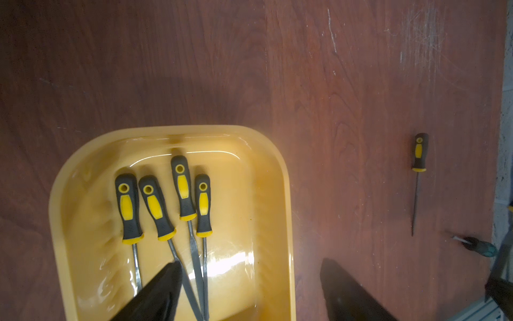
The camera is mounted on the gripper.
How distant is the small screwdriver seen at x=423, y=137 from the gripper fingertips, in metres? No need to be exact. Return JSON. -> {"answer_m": 0.37}
